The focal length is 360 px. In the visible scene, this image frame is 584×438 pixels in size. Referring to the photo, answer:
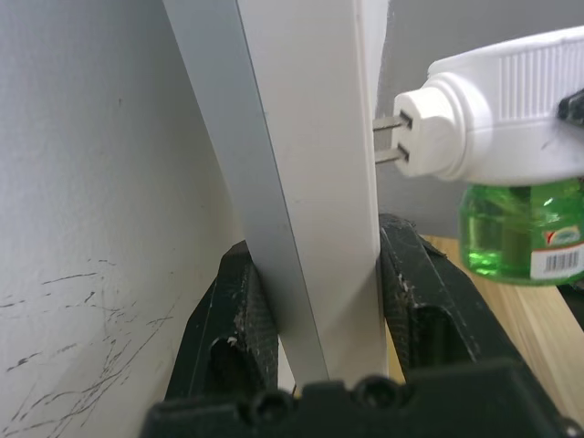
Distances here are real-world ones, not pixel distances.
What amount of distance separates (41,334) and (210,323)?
0.041m

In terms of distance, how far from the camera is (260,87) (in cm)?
6.0

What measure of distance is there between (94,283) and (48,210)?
0.022 meters

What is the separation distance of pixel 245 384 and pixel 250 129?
4.7 centimetres

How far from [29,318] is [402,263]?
0.077 metres

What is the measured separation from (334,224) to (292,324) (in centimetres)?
3.0

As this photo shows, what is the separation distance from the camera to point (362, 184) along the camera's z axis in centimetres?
6.7

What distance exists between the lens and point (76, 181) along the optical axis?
81mm

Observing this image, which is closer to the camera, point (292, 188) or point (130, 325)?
point (292, 188)

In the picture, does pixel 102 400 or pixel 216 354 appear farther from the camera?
pixel 102 400

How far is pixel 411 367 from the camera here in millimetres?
66

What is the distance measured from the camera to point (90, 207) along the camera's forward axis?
8.5 centimetres

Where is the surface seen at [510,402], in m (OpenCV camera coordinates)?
(0.032, 0.027, 0.052)

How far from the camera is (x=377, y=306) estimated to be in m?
0.081

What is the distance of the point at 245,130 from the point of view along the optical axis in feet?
0.209

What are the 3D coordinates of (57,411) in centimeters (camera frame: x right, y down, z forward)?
(-5.4, 4.4, 8.2)

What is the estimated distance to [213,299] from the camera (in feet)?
0.231

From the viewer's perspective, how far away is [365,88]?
2.39 inches

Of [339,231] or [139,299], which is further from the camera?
[139,299]

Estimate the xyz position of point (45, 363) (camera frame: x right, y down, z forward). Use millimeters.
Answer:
(-54, 32, 78)
